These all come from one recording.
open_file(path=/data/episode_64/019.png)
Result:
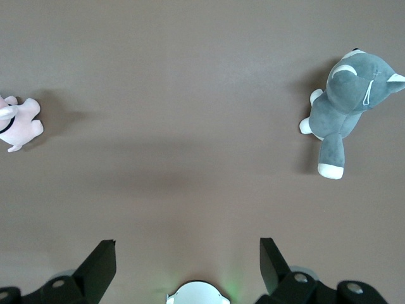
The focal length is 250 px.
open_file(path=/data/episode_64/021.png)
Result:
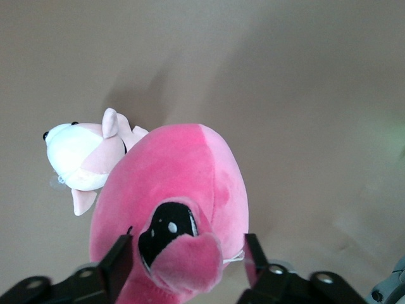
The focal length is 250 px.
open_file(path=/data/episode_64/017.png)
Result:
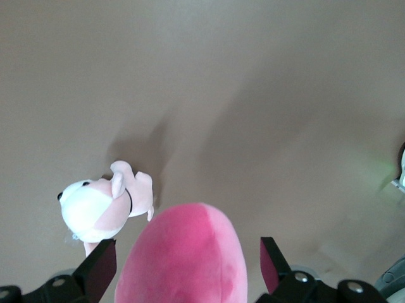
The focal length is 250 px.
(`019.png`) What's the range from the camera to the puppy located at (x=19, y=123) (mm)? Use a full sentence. Seen from the camera, the puppy located at (x=19, y=123) lies at a depth of 578 millimeters.
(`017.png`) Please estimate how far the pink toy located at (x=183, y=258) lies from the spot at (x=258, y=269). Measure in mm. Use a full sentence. The actual distance between the pink toy located at (x=183, y=258) and the spot at (x=258, y=269) is close to 489 millimeters.
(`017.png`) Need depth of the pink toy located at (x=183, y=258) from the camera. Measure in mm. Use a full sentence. Looking through the camera, the pink toy located at (x=183, y=258) is about 245 millimeters away.
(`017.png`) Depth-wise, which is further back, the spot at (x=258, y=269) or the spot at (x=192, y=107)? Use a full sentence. For the spot at (x=258, y=269) versus the spot at (x=192, y=107), the deeper object is the spot at (x=258, y=269).
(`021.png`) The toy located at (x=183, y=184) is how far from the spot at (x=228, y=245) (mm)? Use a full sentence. The spot at (x=228, y=245) and the toy located at (x=183, y=184) are 56 millimeters apart.
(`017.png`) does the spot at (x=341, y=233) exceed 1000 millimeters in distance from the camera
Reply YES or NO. NO.
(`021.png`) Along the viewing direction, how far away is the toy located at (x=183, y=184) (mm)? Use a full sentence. Relative to the camera, the toy located at (x=183, y=184) sits at a depth of 174 millimeters.
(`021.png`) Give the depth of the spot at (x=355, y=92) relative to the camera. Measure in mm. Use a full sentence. Looking through the camera, the spot at (x=355, y=92) is about 498 millimeters away.
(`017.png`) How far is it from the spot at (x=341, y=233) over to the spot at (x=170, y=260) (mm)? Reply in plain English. Straight-line distance, the spot at (x=341, y=233) to the spot at (x=170, y=260): 568 millimeters.
